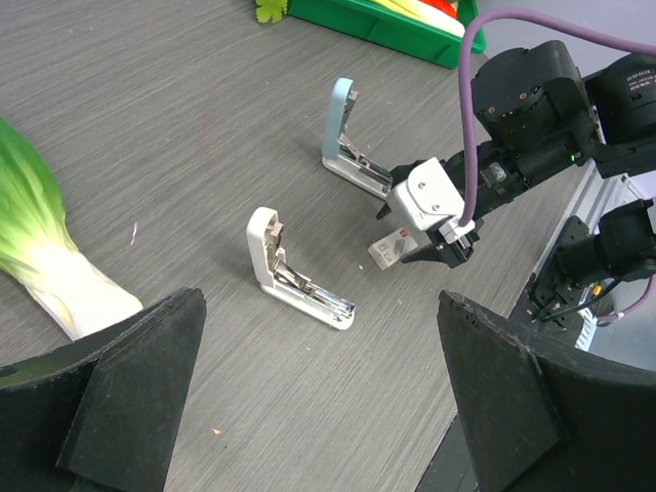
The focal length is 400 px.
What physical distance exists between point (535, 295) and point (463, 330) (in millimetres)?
495

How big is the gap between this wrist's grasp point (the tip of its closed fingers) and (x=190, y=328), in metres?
0.046

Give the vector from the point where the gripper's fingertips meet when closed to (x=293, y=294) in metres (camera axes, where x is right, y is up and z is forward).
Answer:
(-0.032, -0.028, 0.250)

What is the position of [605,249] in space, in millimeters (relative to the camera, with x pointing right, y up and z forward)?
(356, -2, 513)

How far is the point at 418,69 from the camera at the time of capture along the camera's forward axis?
638mm

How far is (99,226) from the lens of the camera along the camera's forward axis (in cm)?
37.0

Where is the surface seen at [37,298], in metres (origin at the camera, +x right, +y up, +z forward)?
(-0.221, -0.038, 0.301)

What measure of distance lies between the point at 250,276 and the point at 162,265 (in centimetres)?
8.4

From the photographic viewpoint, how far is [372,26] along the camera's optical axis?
1.898 feet

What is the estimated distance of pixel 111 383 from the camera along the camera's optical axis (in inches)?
3.30

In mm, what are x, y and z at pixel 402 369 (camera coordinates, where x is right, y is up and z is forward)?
(80, -133, 439)

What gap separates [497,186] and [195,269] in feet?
0.948

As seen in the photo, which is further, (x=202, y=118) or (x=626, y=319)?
(x=626, y=319)

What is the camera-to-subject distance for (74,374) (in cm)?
7.2

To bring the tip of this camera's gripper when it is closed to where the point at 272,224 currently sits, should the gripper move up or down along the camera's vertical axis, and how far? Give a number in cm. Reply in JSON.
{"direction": "up", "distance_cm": 3.7}

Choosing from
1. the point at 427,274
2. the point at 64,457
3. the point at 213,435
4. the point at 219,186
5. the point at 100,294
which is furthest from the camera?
the point at 427,274

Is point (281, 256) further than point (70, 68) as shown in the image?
No

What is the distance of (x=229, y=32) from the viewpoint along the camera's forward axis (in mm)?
512

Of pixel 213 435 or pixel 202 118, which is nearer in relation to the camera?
pixel 213 435

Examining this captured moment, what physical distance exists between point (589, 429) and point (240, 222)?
1.282 feet

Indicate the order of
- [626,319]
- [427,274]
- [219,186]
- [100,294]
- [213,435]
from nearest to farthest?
[100,294]
[213,435]
[219,186]
[427,274]
[626,319]

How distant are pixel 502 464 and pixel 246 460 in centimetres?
31.0

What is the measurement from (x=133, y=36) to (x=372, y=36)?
33.1 cm

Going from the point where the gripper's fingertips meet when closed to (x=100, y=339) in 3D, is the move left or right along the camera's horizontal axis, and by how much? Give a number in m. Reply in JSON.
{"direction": "left", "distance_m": 0.050}

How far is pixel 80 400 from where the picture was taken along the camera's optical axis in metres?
0.073

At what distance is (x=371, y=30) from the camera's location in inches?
23.12

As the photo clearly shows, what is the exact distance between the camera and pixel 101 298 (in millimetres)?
304
